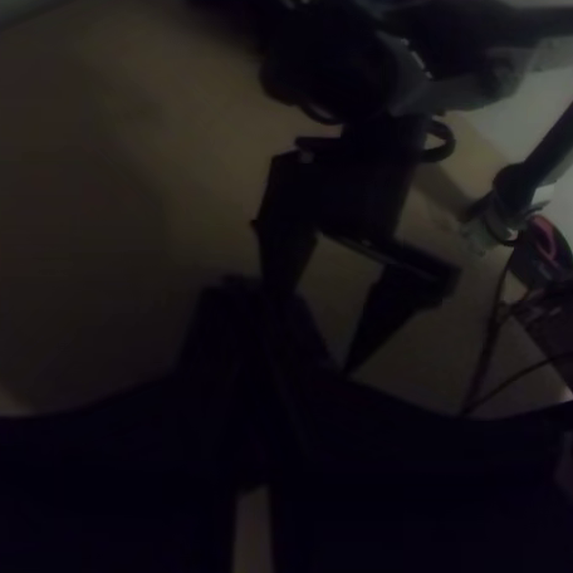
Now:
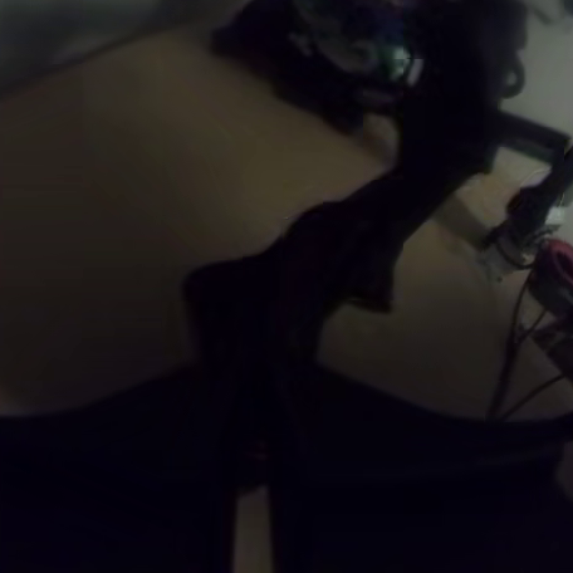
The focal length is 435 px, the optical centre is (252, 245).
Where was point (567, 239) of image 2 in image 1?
[544, 214]
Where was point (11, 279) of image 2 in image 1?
out of view
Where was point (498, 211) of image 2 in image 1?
[483, 185]
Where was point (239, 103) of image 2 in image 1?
[214, 56]
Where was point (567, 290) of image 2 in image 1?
[542, 265]
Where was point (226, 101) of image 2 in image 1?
[201, 53]
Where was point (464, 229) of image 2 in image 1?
[448, 200]
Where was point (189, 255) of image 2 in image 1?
[154, 219]
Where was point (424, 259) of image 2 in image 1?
[406, 229]
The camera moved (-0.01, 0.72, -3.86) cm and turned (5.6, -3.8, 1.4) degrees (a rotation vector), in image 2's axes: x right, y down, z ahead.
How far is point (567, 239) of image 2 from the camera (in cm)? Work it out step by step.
In image 1: (544, 214)
Lens distortion: too large to triangulate
Depth ≈ 190.4 cm
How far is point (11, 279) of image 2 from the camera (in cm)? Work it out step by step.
In image 1: out of view, so can't triangulate
Depth ≈ 39.1 cm
